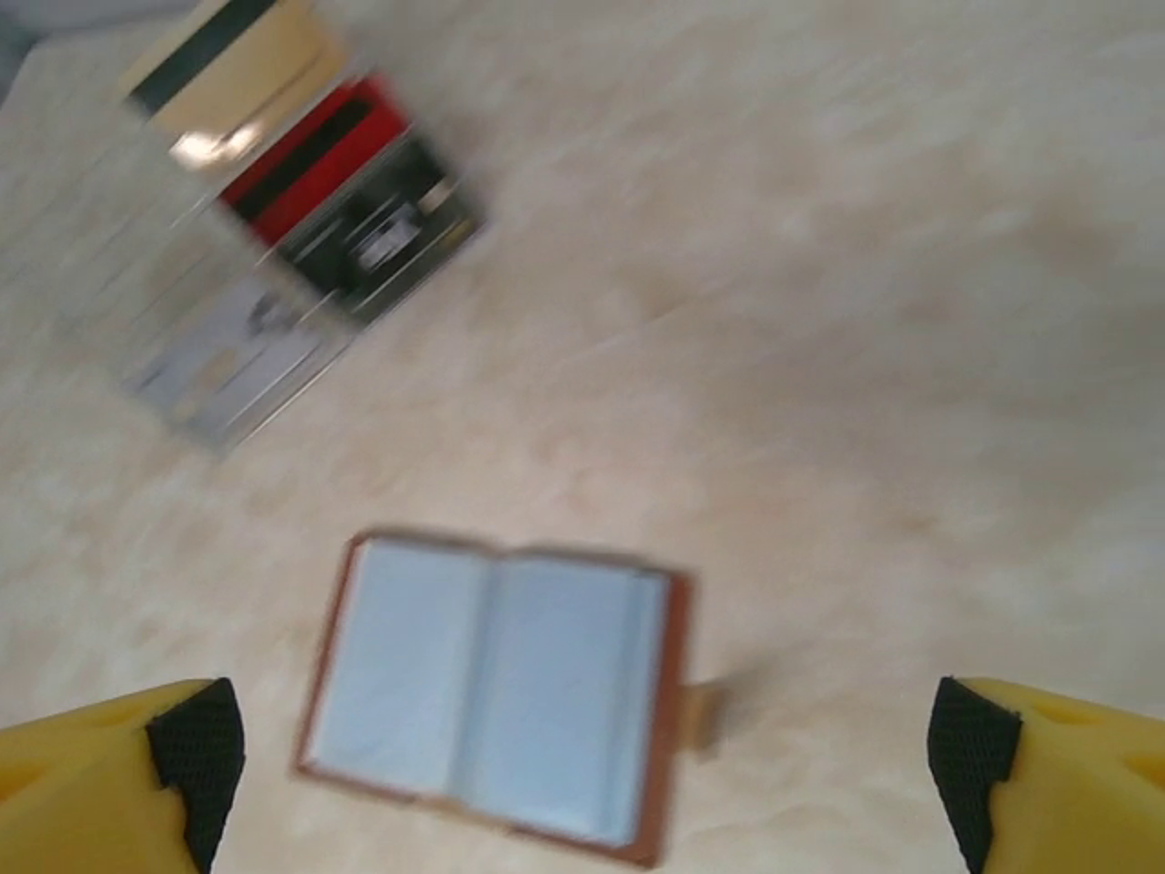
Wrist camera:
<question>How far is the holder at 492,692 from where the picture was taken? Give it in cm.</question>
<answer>28.1</answer>
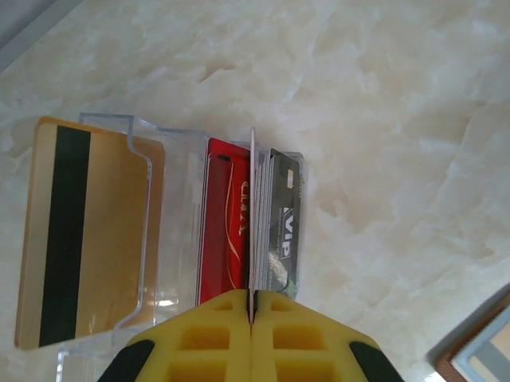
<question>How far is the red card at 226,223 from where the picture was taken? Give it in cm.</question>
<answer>16.0</answer>
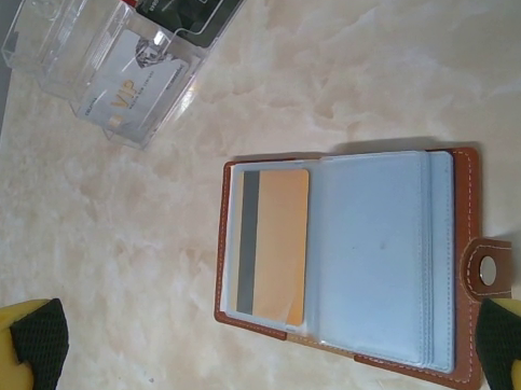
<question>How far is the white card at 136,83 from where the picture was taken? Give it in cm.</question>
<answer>33.2</answer>
